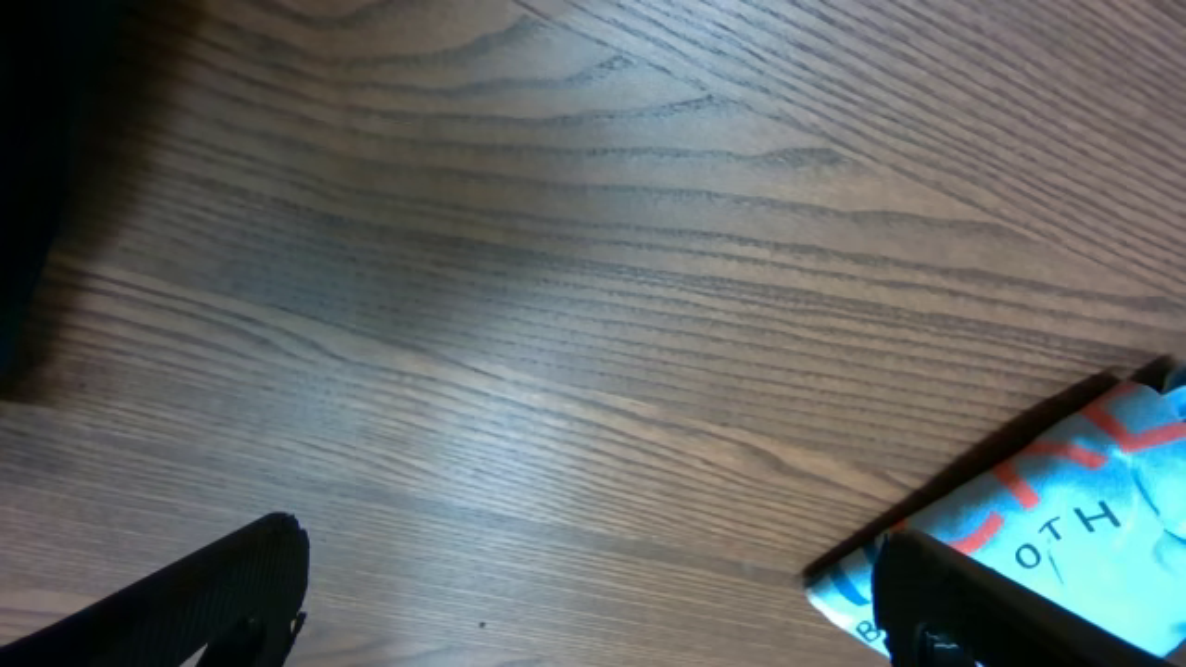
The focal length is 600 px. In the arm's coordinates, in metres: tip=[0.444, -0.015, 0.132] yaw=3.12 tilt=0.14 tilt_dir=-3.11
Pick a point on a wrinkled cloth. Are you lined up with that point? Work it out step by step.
Wrinkled cloth: at (1068, 517)
Going straight down, the gripper lands at: (538, 263)
Error right in the picture ≈ 0.223 m
Error up in the picture ≈ -0.109 m
Picture right, in the arm's axes = (cos(yaw), sin(yaw)) = (cos(3.12), sin(3.12)) = (-1.000, 0.022)
Picture up, in the arm's axes = (-sin(yaw), cos(yaw)) = (-0.022, -1.000)
Move = error right × picture right + error up × picture up = 0.223 × (-1.000, 0.022) + (-0.109) × (-0.022, -1.000) = (-0.221, 0.114) m
Target = tip + move = (0.444, -0.015) + (-0.221, 0.114) = (0.223, 0.099) m
Distance to move = √((-0.221)² + 0.114²) = 0.249 m
Lined up (within 0.02 m)? 0.249 ≥ 0.02, so no
